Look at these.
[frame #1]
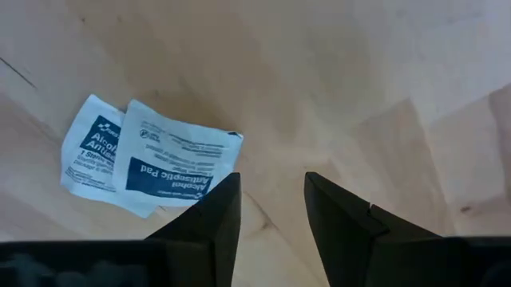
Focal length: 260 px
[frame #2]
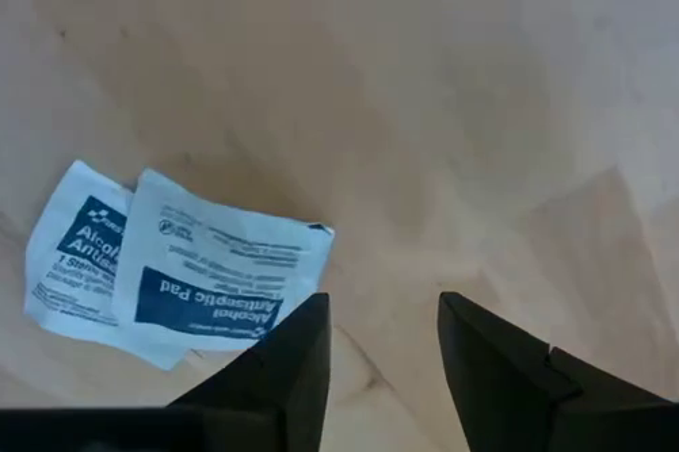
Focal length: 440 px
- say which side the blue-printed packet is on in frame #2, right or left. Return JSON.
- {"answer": "left"}
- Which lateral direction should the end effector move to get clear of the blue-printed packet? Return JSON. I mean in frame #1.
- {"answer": "right"}
